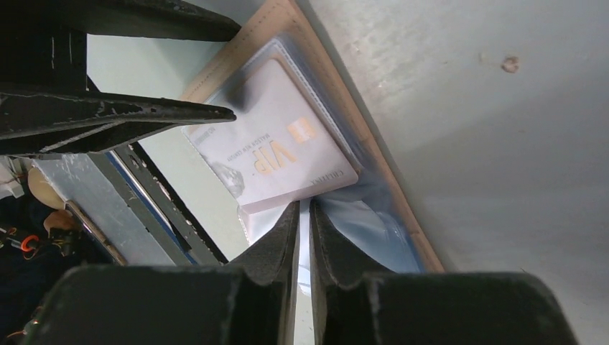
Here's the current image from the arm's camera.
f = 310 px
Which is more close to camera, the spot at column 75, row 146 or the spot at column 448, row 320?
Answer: spot at column 448, row 320
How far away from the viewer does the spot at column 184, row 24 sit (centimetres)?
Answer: 11.0
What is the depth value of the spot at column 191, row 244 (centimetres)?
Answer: 30.4
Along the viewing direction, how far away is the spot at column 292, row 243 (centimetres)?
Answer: 9.6
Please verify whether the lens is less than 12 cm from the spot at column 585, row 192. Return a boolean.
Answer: True
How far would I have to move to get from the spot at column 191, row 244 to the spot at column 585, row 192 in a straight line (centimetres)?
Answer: 29.8
